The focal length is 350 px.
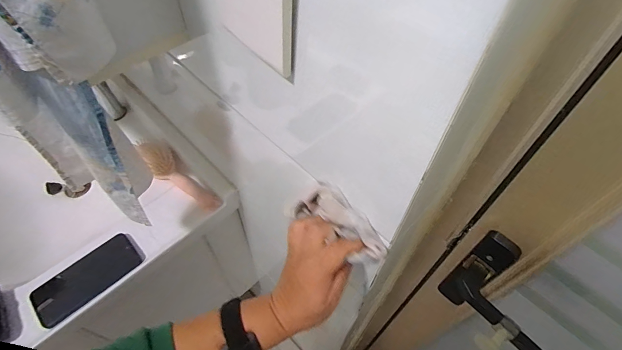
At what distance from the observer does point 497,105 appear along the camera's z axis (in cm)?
28.7

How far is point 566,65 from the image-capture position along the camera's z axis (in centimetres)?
23.6

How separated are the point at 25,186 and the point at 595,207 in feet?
3.378

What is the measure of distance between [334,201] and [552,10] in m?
0.223

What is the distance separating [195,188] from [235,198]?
0.268 feet

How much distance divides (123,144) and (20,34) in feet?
0.748

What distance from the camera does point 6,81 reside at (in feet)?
0.907

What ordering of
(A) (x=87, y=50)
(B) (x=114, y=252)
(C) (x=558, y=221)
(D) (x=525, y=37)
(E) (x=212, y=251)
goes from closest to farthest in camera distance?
(D) (x=525, y=37) < (A) (x=87, y=50) < (C) (x=558, y=221) < (B) (x=114, y=252) < (E) (x=212, y=251)

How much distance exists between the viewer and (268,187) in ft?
2.443

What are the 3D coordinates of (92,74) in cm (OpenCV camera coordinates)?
(-18.8, -8.7, 30.2)

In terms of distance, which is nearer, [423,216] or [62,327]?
[423,216]

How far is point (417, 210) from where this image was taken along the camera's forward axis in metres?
0.442

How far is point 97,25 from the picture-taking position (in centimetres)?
28.1

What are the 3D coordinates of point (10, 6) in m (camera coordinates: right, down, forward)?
(-0.201, -0.113, 0.235)

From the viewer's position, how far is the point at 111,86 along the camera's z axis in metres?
0.781

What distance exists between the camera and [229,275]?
0.832 metres

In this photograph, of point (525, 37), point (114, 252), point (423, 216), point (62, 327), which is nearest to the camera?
point (525, 37)

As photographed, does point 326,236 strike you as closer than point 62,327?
Yes

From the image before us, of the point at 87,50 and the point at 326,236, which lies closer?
the point at 87,50

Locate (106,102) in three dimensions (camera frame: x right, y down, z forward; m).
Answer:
(-0.435, -0.154, 0.746)

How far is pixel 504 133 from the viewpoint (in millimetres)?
298

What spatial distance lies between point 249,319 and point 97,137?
0.794ft

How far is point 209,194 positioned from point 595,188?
1.873 feet
